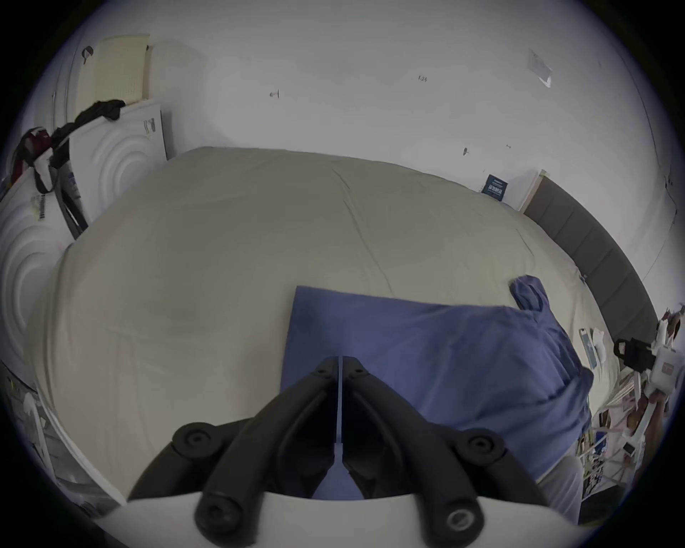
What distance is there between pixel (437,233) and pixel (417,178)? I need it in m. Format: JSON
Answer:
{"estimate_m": 0.431}
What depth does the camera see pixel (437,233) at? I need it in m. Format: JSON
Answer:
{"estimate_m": 0.441}
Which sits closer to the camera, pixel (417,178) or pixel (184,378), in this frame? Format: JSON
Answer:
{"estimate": "pixel (184,378)"}
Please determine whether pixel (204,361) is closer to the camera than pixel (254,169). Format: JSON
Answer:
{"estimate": true}
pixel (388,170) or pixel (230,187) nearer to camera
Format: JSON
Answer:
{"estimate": "pixel (230,187)"}
